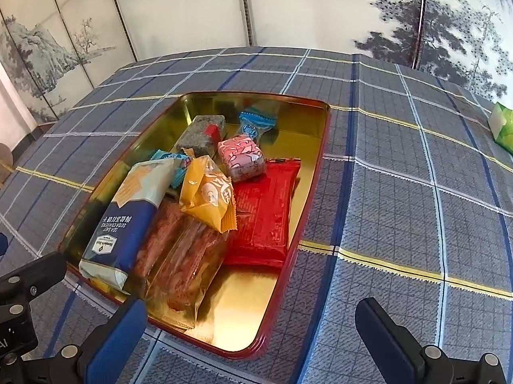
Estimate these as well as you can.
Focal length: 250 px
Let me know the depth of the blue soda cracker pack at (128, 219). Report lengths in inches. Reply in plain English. From where the picture was taken, the blue soda cracker pack at (128, 219) is about 6.9 in away.
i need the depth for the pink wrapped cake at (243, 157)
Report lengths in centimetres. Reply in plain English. From the viewpoint of this photo, the pink wrapped cake at (243, 157) is 20.0 cm away.
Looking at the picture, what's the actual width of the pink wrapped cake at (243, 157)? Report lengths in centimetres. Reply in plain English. The pink wrapped cake at (243, 157) measures 3.3 cm across.
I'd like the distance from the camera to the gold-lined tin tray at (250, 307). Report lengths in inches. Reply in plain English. From the viewpoint of this photo, the gold-lined tin tray at (250, 307) is 6.7 in away.
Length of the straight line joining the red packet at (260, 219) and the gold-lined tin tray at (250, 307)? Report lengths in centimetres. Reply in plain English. The distance separating the red packet at (260, 219) and the gold-lined tin tray at (250, 307) is roughly 6.7 cm.
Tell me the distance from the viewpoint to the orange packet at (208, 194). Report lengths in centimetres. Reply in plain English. Relative to the camera, the orange packet at (208, 194) sits at a depth of 15.6 cm.
